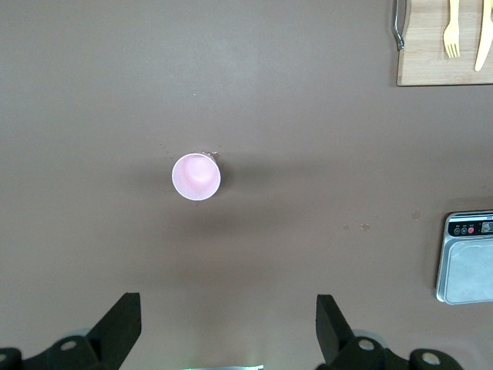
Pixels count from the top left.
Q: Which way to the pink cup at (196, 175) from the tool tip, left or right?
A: Left
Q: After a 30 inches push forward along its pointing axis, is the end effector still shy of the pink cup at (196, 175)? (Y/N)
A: N
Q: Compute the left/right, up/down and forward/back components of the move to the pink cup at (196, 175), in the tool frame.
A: Left 3.3 inches, then up 2.1 inches, then forward 14.6 inches
